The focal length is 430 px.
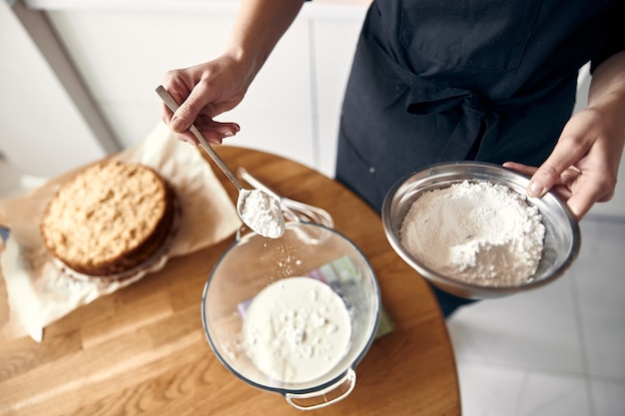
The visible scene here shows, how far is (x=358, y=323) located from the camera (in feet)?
1.97

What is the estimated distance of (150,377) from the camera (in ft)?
1.92

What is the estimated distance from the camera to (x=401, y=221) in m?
0.48

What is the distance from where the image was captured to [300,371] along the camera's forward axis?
56 centimetres

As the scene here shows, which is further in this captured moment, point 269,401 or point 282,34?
point 282,34

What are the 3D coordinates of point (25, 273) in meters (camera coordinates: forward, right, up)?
(0.68, -0.45, -0.10)

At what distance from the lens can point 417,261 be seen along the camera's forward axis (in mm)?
419

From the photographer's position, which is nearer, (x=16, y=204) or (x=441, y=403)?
(x=441, y=403)

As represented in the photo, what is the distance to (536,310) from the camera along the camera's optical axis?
116 cm

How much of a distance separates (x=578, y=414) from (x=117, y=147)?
59.6 inches

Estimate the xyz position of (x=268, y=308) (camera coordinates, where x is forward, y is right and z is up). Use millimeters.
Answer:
(623, -65, -147)

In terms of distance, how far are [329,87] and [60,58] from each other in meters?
0.72

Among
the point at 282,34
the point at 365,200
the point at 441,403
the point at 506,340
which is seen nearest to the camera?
the point at 441,403

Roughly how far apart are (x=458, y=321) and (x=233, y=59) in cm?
92

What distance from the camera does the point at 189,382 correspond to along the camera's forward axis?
0.58 m

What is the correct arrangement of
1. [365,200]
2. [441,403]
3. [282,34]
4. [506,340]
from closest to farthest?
[441,403], [282,34], [365,200], [506,340]

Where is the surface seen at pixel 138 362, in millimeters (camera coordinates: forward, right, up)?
(596, -243, -215)

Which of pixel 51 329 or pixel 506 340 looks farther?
pixel 506 340

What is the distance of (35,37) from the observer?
1054mm

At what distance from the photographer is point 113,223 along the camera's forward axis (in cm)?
69

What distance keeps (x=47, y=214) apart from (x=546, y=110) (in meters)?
0.80

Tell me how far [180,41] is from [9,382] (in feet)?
2.61

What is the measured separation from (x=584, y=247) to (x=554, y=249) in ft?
3.14
